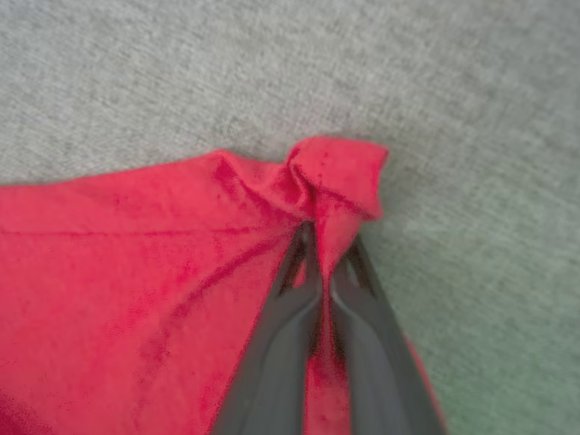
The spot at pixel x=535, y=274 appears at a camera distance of 8.3 cm.
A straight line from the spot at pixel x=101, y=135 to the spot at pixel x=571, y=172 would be 10.2 cm long.
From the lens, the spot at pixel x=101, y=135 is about 9.8 cm away.
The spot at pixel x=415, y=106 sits 8.2 cm from the camera.
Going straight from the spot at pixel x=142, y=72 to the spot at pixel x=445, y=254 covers 7.7 cm.
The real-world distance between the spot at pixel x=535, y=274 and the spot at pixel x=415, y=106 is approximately 4.3 cm.
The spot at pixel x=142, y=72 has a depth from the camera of 9.3 cm.
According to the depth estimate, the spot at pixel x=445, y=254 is 8.6 cm from the camera.
